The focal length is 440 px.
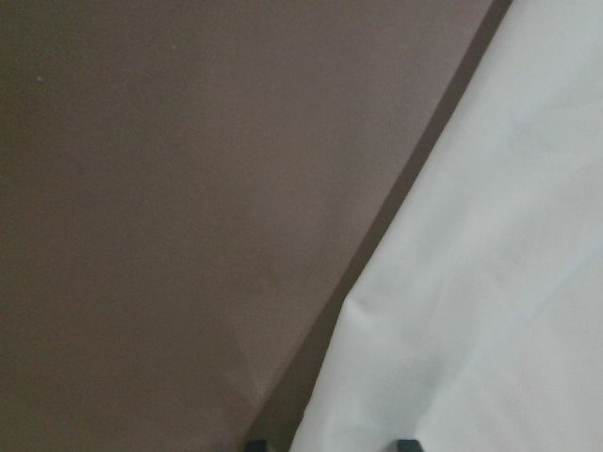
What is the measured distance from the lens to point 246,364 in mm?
159

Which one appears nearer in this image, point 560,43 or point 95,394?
point 95,394

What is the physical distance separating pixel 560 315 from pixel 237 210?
137 mm

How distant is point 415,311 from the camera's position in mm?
168

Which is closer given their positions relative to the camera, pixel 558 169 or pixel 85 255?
pixel 85 255

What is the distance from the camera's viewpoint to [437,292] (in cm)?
17.1

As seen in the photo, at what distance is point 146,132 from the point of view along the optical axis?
15.5 cm

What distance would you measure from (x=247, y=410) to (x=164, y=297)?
5.1 cm

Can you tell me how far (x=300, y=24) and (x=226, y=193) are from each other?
70 millimetres

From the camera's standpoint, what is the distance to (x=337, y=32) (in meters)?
0.168

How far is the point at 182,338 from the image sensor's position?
15.6 centimetres

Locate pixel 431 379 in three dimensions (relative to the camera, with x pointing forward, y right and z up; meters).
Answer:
(0.167, 0.050, -0.058)

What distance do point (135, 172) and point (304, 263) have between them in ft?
0.225

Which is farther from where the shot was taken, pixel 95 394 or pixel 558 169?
pixel 558 169

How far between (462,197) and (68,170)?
0.480 feet

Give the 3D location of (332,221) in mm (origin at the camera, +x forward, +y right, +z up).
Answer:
(166, 11, 3)

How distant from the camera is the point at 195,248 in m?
0.157

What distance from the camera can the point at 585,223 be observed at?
182 millimetres

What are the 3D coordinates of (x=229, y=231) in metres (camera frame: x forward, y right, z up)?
(0.159, -0.026, -0.001)

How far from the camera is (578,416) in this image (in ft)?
0.578

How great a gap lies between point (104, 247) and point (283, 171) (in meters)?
0.068
